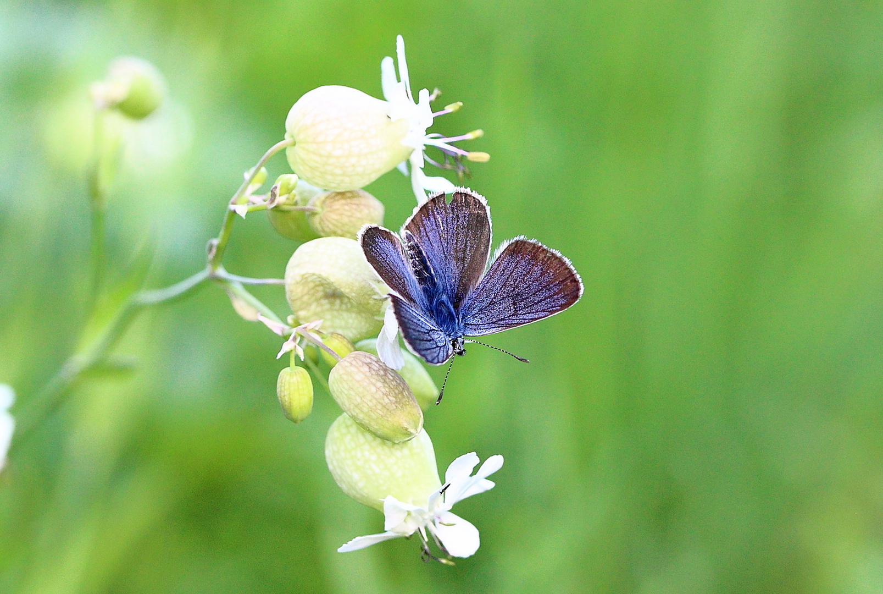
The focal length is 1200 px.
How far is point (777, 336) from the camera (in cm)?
18.6
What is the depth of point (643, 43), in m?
0.184
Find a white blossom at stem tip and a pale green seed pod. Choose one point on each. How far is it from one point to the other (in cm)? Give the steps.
White blossom at stem tip: at (438, 512), depth ≈ 13.3 cm
Pale green seed pod: at (343, 138), depth ≈ 13.6 cm
Gap across the image ≈ 4.3 cm
Depth gap = 13.6 - 13.3 = 0.3 cm
Distance = sqrt(gap across the image^2 + depth gap^2) = sqrt(4.3^2 + 0.3^2) = 4.3 cm
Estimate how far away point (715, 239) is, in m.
0.182
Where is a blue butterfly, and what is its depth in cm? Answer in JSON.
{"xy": [465, 276], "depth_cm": 12.7}
